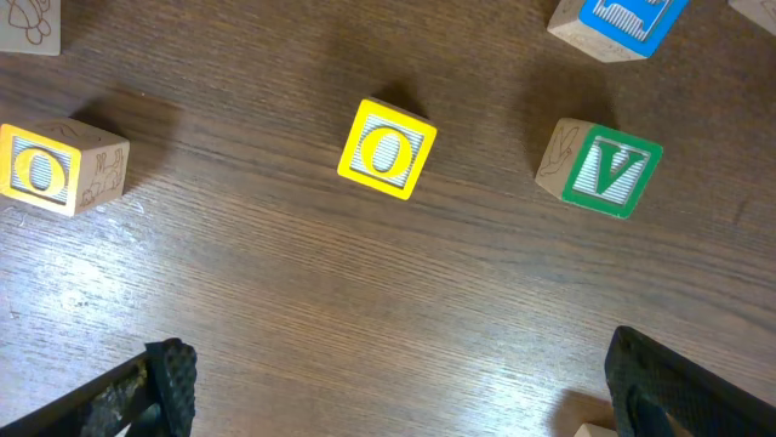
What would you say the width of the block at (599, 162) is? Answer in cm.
about 4.1 cm
